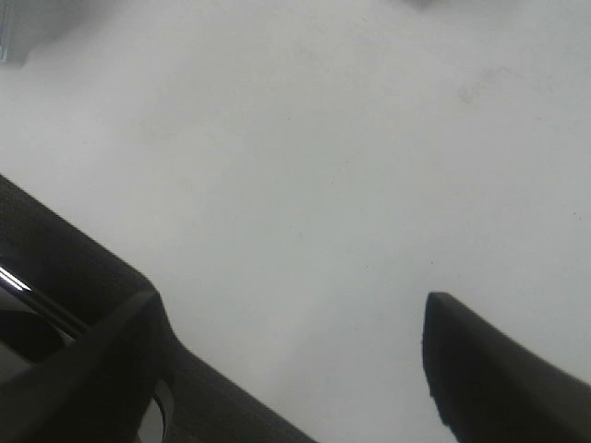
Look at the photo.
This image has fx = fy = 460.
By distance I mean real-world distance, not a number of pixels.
* **the spot at pixel (568, 125) distance from the spot at pixel (486, 310):** 18.1 centimetres
* **the spot at pixel (242, 40) depth (from camera):** 38.0 centimetres
* **point-to-point distance the spot at pixel (514, 129)–the spot at pixel (170, 105):** 28.8 centimetres
* **distance from camera to the spot at pixel (568, 125):** 40.5 centimetres
* **the spot at pixel (102, 337) depth from viewpoint:** 9.1 centimetres
* **camera range to the spot at pixel (486, 310):** 36.3 centimetres
* **measured distance the spot at pixel (261, 198) to the spot at pixel (102, 337):** 26.9 centimetres
